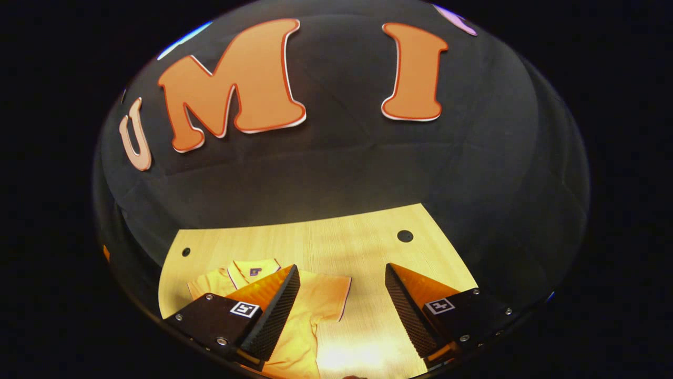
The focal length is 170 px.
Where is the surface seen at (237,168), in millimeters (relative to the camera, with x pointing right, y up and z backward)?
(-261, 74, -379)

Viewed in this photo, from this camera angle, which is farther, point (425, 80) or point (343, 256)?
point (343, 256)

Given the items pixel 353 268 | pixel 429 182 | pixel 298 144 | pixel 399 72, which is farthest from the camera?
pixel 429 182

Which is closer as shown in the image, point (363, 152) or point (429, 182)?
point (363, 152)

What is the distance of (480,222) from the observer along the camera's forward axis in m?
0.497

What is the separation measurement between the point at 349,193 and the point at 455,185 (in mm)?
391

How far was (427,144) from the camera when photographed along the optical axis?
395 mm

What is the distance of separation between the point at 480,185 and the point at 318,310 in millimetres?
665

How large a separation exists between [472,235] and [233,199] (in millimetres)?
945

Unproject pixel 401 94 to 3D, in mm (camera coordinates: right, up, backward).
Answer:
(136, 241, -283)

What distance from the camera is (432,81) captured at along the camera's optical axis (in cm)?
25.1

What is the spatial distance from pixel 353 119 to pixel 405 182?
0.283 meters

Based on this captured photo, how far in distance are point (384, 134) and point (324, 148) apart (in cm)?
14.8

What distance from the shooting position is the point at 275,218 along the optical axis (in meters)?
0.550

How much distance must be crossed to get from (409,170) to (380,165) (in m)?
0.100

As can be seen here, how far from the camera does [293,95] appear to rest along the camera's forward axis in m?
0.268

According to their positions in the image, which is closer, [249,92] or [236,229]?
[249,92]

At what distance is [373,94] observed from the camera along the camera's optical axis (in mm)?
285

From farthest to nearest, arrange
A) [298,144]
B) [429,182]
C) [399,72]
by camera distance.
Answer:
[429,182]
[298,144]
[399,72]

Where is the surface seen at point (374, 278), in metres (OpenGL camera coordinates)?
(0.099, -0.255, -0.391)

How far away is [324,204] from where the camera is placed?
527 mm

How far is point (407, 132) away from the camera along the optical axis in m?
0.363

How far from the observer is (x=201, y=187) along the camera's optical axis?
1.301 ft
